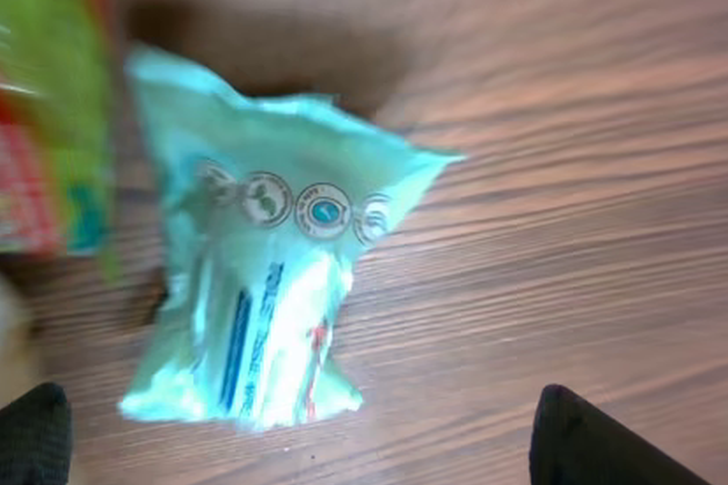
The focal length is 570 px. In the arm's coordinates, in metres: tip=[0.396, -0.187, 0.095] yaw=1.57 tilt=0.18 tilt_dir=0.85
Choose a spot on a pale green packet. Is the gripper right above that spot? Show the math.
Pale green packet: pixel (289, 183)
Going straight down, the gripper lands at: (261, 227)
Offset right in the picture ≈ 0.008 m
Offset up in the picture ≈ 0.009 m
Picture right, in the arm's axes = (cos(yaw), sin(yaw)) = (cos(1.57), sin(1.57)) = (0.001, 1.000)
Picture up, in the arm's axes = (-sin(yaw), cos(yaw)) = (-1.000, 0.001)
Move = offset right * picture right + offset up * picture up = 0.008 * (0.001, 1.000) + 0.009 * (-1.000, 0.001) = (-0.009, 0.008) m
New position = tip + move = (0.396, -0.187) + (-0.009, 0.008) = (0.387, -0.179) m
Length of the move = sqrt((-0.009)^2 + 0.008^2) = 0.012 m
Lined up (within 0.02 m)? 0.012 < 0.02, so yes
